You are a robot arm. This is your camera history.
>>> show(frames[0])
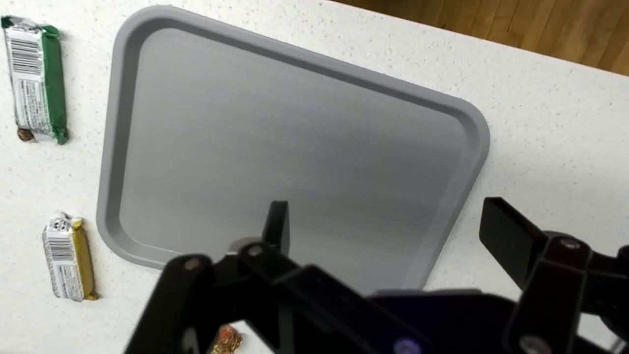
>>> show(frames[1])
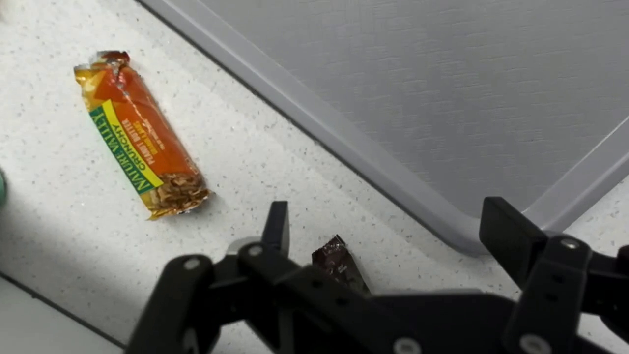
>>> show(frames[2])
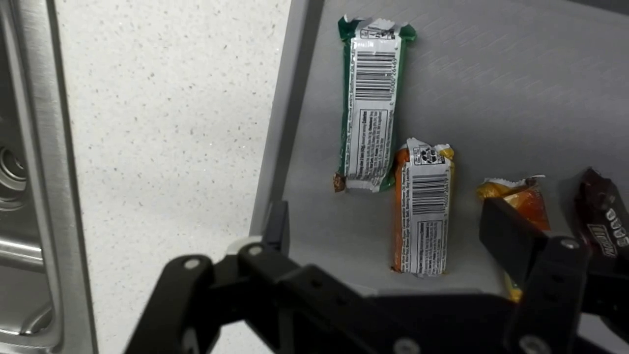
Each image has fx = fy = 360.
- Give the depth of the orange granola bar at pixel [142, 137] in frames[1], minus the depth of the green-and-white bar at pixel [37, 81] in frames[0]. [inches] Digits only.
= -4.6
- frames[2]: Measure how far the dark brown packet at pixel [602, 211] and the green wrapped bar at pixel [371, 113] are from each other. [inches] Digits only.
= 7.1
